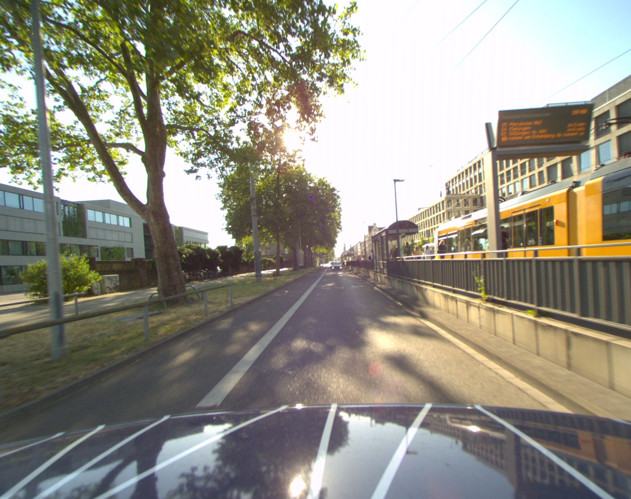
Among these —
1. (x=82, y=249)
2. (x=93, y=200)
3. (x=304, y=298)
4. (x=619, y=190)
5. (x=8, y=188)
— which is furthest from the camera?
(x=93, y=200)

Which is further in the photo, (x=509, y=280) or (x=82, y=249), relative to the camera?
(x=82, y=249)

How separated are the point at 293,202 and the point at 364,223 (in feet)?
24.3

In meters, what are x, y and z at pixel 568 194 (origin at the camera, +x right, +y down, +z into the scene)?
(8.08, -1.75, 8.40)

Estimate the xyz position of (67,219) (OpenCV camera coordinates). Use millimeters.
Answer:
(-46416, -5447, 56599)

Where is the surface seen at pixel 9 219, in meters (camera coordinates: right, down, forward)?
(-46.87, -4.43, 46.81)

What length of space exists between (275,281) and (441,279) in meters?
16.4

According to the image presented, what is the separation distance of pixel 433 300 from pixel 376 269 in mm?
13712

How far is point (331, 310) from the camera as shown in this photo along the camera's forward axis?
921cm

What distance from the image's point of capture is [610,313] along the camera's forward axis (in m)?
2.59

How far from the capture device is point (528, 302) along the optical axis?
151 inches

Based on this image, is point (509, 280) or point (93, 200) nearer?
point (509, 280)

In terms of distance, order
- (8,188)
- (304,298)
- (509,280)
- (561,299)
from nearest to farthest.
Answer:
1. (561,299)
2. (509,280)
3. (304,298)
4. (8,188)

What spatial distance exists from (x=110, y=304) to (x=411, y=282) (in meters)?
13.9

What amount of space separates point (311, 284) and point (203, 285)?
357 inches

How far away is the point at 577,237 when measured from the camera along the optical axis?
8.01 m

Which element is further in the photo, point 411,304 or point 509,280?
point 411,304

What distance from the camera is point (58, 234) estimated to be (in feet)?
178

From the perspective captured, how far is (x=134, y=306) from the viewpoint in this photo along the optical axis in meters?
12.2

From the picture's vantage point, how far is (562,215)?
849cm

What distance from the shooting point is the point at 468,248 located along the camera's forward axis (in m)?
15.4

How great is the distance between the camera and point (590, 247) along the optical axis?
7.53 m

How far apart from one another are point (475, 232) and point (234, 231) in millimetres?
21091
